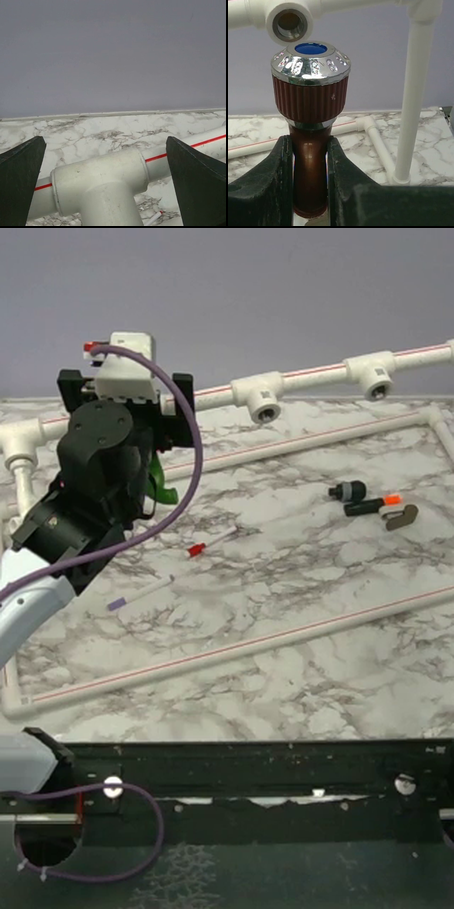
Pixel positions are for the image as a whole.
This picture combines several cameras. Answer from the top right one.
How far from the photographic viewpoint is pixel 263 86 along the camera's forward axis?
0.63m

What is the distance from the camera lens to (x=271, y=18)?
0.18m

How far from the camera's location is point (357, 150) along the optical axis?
56.8 cm

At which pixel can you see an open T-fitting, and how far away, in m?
[291, 26], 0.189 m

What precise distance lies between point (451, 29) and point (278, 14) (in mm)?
472

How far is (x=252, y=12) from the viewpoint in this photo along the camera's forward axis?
19.5 cm

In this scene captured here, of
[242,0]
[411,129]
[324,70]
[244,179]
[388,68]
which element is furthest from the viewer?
[388,68]

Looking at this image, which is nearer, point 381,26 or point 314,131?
point 314,131

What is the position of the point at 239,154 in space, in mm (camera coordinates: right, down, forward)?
(-256, 105, 575)

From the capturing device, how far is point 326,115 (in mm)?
112

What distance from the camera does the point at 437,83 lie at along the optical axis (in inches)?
24.87

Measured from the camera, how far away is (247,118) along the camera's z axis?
68.5cm

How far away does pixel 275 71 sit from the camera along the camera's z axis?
10.4 cm

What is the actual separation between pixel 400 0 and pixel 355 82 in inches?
15.69

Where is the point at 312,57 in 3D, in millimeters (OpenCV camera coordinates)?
(-13, -24, 103)

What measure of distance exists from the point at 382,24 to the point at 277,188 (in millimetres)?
514

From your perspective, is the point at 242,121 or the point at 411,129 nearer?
the point at 411,129

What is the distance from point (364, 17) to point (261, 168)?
0.49 metres

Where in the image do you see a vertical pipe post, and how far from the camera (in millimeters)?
(413, 88), 308 millimeters
